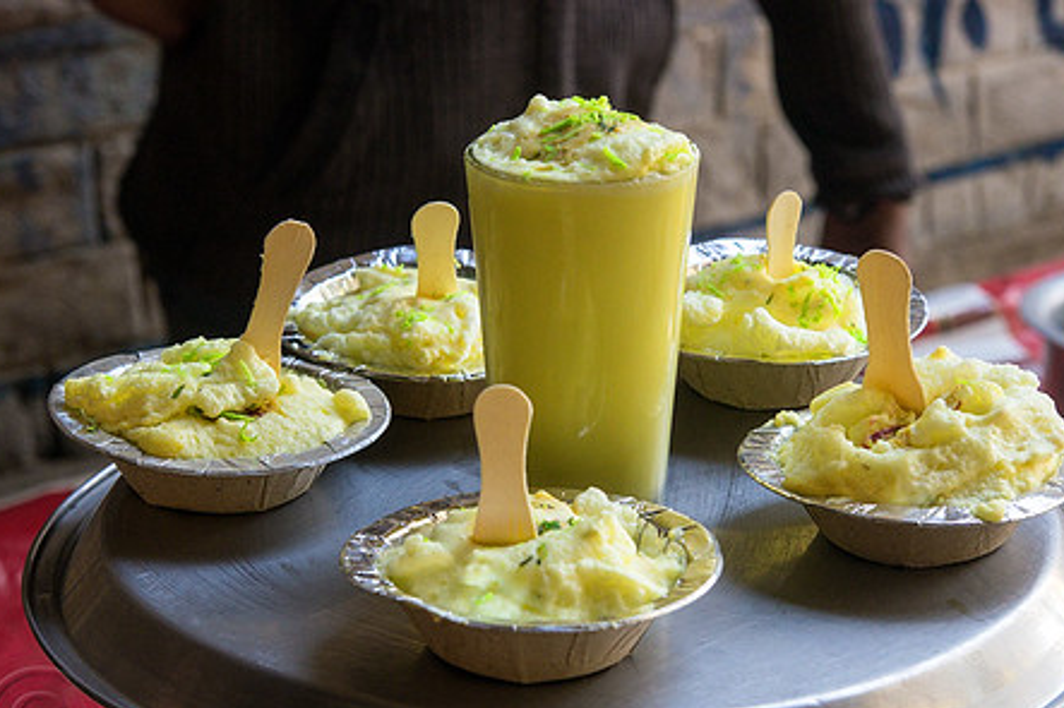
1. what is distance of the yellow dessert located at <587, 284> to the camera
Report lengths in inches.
29.5 inches.
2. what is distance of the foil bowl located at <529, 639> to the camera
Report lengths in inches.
26.1 inches.
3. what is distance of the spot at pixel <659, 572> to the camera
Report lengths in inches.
27.5 inches.
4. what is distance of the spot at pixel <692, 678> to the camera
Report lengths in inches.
27.0 inches.
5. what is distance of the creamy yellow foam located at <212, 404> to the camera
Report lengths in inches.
30.6 inches.
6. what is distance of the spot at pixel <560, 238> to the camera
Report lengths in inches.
29.1 inches.
